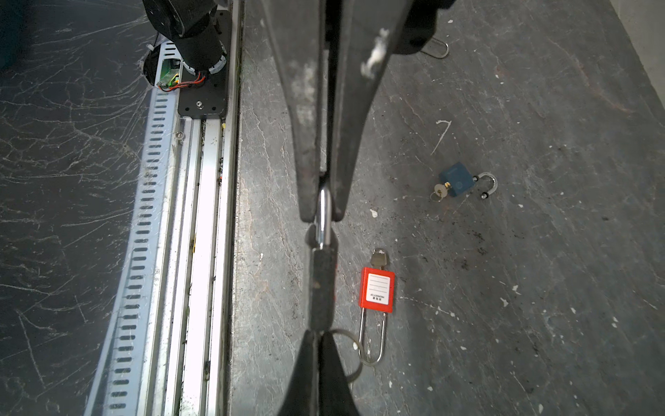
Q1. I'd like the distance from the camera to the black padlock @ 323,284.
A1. It's about 8 centimetres away.

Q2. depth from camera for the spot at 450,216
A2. 33 centimetres, roughly.

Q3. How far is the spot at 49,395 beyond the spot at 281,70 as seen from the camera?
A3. 20 centimetres behind.

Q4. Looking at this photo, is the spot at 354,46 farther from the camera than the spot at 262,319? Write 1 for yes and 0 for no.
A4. 0

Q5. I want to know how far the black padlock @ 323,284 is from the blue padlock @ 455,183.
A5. roughly 32 centimetres

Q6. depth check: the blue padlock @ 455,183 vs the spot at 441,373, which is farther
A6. The blue padlock @ 455,183, I'd say.

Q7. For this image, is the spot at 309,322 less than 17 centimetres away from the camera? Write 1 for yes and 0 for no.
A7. 1

